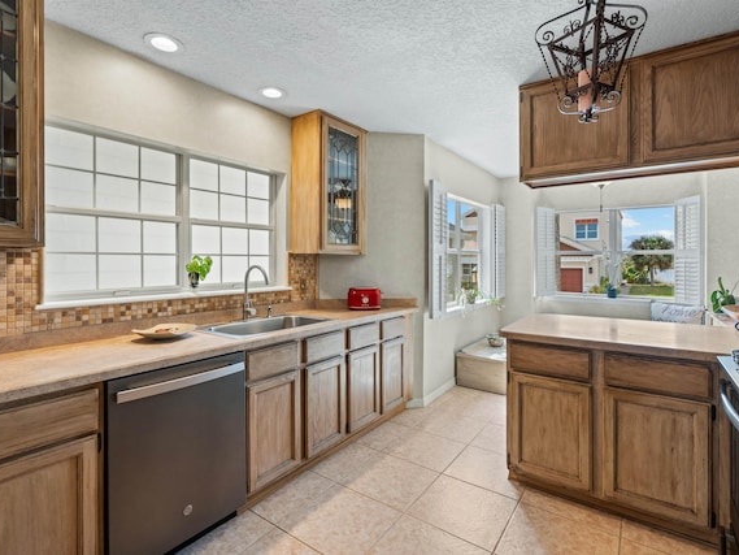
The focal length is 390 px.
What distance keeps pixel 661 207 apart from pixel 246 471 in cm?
519

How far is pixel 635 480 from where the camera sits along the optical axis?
203cm

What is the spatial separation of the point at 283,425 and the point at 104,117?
80.2 inches

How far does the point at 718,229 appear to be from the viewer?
407 centimetres

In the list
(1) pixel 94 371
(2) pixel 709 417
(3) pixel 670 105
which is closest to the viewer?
(1) pixel 94 371

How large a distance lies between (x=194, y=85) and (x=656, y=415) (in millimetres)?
3292

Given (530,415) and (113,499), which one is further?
(530,415)

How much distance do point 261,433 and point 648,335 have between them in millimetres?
2206

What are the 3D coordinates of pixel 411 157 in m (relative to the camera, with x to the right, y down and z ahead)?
(0.39, -1.13, 3.71)

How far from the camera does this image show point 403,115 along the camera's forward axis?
323 cm

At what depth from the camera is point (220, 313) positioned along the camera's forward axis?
273cm

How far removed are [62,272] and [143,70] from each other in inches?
50.0

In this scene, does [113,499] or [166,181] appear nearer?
[113,499]

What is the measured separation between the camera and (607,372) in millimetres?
2081

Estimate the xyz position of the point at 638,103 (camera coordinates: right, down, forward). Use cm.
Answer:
(157, -102, 234)

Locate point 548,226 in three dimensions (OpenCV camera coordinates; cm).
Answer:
(240, -68, 534)

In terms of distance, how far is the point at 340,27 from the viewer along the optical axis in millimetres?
2049

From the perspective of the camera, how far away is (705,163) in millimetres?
2348

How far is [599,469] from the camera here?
212cm

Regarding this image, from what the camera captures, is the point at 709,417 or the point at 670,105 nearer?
the point at 709,417

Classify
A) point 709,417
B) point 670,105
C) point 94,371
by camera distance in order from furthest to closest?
point 670,105
point 709,417
point 94,371

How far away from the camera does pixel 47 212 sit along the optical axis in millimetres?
2044

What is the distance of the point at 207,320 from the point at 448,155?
299 centimetres
